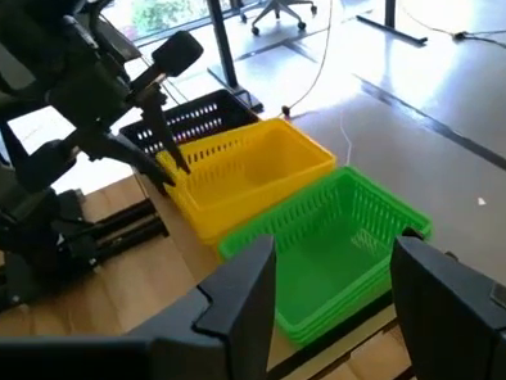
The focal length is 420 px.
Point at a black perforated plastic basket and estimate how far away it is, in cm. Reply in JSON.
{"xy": [216, 113], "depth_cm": 59.6}
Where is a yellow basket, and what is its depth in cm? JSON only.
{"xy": [256, 162], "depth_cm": 50.6}
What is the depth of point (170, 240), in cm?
66.9
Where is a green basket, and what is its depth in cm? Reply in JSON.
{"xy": [335, 226], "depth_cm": 43.5}
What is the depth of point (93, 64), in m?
0.360
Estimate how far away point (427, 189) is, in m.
1.931
